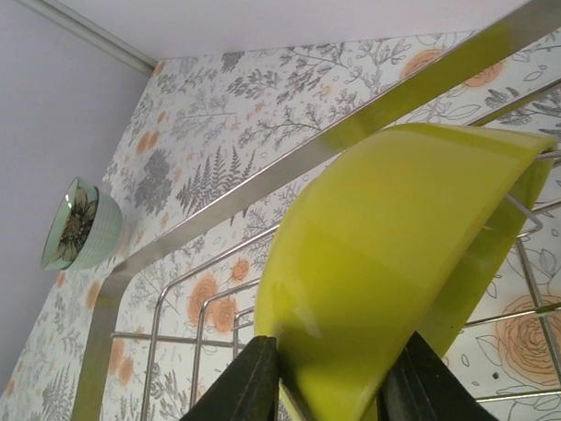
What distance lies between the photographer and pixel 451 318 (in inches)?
5.83

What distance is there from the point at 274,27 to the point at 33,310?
719 mm

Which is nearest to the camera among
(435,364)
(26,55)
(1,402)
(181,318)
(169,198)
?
(435,364)

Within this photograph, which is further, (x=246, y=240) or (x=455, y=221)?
(x=246, y=240)

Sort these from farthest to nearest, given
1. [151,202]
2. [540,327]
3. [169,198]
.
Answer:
[151,202]
[169,198]
[540,327]

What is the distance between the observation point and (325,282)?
90 millimetres

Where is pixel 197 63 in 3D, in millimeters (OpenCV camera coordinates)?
(-118, -213, 589)

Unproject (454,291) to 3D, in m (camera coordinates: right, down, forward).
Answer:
(0.068, 0.031, 0.148)

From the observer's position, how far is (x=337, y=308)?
0.086 metres

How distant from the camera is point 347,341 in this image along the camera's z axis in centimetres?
8.4

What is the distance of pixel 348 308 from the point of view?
8.5 cm

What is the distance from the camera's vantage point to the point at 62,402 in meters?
0.533

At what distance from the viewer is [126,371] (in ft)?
1.413

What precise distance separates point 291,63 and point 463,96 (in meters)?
0.206

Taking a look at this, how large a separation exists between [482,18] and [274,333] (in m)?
0.235

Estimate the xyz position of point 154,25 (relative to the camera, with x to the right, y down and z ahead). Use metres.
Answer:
(-0.169, -0.250, 0.554)

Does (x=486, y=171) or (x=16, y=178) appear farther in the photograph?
(x=16, y=178)

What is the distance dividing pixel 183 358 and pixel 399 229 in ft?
1.072

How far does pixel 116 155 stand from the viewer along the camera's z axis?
72.8cm

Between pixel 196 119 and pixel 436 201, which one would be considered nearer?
pixel 436 201

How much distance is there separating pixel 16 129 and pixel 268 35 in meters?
0.521

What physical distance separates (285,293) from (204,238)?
0.315 meters

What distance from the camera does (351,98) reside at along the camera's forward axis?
312 millimetres
